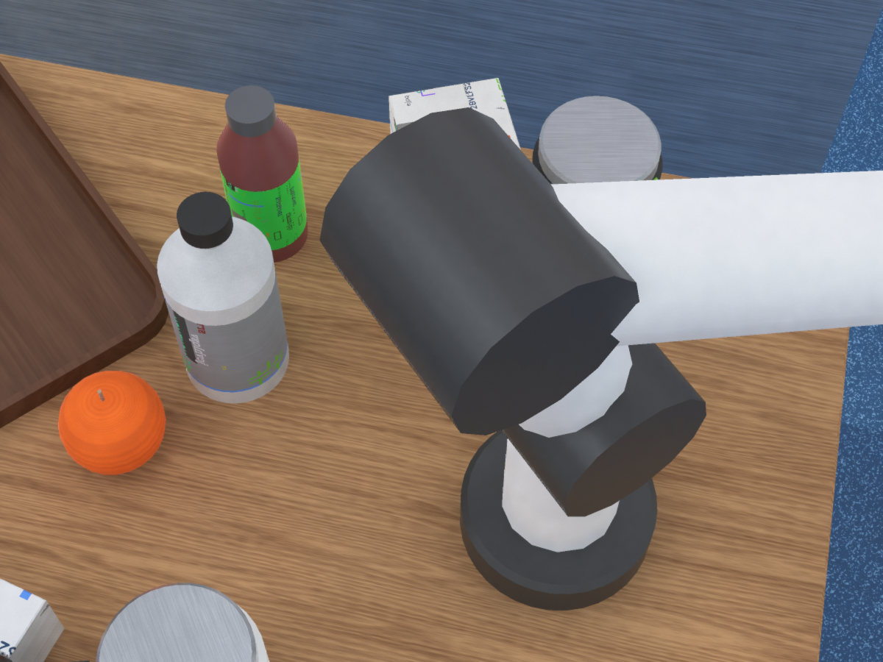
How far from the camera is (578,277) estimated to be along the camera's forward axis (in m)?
0.523

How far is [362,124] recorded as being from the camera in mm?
1040

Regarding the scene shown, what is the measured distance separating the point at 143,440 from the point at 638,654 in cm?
31.9

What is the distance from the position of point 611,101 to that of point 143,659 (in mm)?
447

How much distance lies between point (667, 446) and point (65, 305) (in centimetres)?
43.6

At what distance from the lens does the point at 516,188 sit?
1.795ft

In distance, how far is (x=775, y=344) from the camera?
37.24 inches

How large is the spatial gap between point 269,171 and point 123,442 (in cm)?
19.0

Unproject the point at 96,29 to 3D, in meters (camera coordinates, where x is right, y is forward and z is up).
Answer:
(-0.336, 1.399, 0.293)

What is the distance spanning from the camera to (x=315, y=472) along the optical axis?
897mm

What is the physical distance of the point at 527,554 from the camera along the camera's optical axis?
83.2cm

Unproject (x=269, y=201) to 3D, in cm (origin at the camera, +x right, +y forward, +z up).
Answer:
(-11.0, 91.9, 8.3)

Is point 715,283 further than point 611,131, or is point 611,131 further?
point 611,131

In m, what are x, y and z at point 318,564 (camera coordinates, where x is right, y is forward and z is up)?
(-0.074, 0.865, -0.141)

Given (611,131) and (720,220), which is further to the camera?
(611,131)

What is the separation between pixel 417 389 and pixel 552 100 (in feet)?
1.627

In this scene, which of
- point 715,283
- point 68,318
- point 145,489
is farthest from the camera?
point 68,318

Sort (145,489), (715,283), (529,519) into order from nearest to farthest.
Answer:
(715,283) → (529,519) → (145,489)

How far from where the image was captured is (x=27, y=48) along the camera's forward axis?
4.752ft

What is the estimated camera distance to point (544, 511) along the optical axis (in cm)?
79.1

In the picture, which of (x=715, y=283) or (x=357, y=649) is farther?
(x=357, y=649)

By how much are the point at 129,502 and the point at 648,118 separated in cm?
40.2

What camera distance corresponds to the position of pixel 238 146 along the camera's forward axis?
2.909 feet
